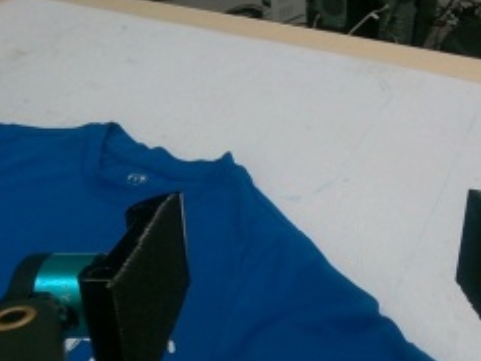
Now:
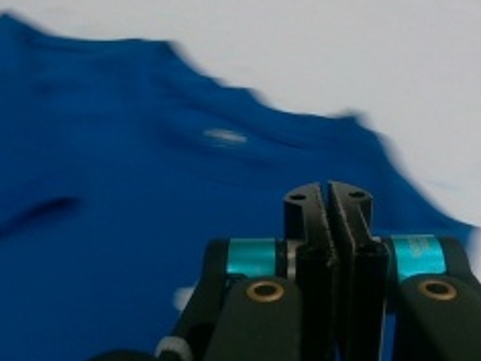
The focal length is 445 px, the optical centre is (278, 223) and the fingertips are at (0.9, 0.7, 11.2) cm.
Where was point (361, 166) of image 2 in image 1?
[225, 189]
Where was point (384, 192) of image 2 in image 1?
[238, 206]
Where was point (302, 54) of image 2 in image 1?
[209, 121]
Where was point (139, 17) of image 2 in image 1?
[101, 110]
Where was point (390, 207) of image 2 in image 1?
[241, 216]
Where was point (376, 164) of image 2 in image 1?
[236, 186]
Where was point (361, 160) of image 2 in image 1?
[226, 185]
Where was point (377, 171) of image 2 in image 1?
[236, 191]
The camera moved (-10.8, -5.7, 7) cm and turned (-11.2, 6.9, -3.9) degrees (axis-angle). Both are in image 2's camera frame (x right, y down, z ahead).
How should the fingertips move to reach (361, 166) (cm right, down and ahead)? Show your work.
Same point in image 1: (225, 189)
Lens distortion: small
Corrected for the turn = (225, 189) rotated by (11.2, -6.9, 3.9) degrees = (172, 91)
Parallax in x = 172 − 361 = -189 px
Pixels from centre = 172 − 278 = -106 px
Depth = (focal length × move right − pixels from centre × move ahead) / parallax = (445 × (-10.8) − (-106) × 7) / (-189) = (-4806 − (-742)) / (-189) = -4064 / (-189) = 21.5 cm
Right of the camera = (x − centre x) × depth / focal length = (361 − 278) × 21.5 / 445 = 4.0 cm
Down from the camera = (y − centre y) × depth / focal length = (166 − 223) × 21.5 / 445 = -2.8 cm
Offset = (right, down, depth) − fingertips = (4.0, -2.8, 21.5) − (0.9, 0.7, 11.2) = (3.1, -3.5, 10.3) cm
If I closed now, would that point be between the fingertips? no
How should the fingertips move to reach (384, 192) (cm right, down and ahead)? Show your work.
Same point in image 1: (238, 206)
Lens distortion: small
Corrected for the turn = (238, 206) rotated by (11.2, -6.9, 3.9) degrees = (185, 111)
Parallax in x = 185 − 384 = -199 px
Pixels from centre = 185 − 278 = -93 px
Depth = (focal length × move right − pixels from centre × move ahead) / parallax = (445 × (-10.8) − (-93) × 7) / (-199) = (-4806 − (-651)) / (-199) = -4155 / (-199) = 20.9 cm
Right of the camera = (x − centre x) × depth / focal length = (384 − 278) × 20.9 / 445 = 5.0 cm
Down from the camera = (y − centre y) × depth / focal length = (192 − 223) × 20.9 / 445 = -1.5 cm
Offset = (right, down, depth) − fingertips = (5.0, -1.5, 20.9) − (0.9, 0.7, 11.2) = (4.1, -2.2, 9.7) cm
If I closed now, would that point be between the fingertips? no
